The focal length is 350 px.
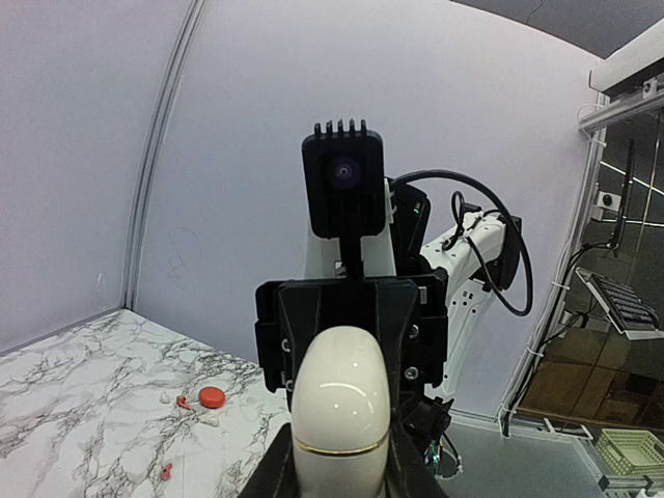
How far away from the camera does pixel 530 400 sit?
7.733 feet

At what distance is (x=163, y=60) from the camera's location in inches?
28.21

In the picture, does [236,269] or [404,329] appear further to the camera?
[236,269]

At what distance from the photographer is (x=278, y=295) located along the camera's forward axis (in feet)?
0.530

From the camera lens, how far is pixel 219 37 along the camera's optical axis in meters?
0.733

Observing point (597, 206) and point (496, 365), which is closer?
point (597, 206)

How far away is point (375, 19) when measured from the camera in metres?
0.666

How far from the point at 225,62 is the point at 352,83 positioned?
1.065 feet

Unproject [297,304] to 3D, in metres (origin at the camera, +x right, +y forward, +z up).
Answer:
(-0.018, 0.153, -0.022)

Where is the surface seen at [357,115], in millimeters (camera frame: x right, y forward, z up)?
(40, 705, 298)

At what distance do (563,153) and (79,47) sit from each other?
1025mm

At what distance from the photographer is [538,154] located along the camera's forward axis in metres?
0.646

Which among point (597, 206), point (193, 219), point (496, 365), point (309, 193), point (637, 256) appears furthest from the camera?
point (637, 256)

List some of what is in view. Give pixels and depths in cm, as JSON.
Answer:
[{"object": "loose red earbud", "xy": [166, 473], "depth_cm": 37.2}]

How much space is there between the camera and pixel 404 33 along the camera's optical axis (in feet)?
2.167

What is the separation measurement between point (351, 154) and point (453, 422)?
727 mm

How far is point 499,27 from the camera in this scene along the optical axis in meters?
0.617

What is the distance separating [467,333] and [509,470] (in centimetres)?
33.8
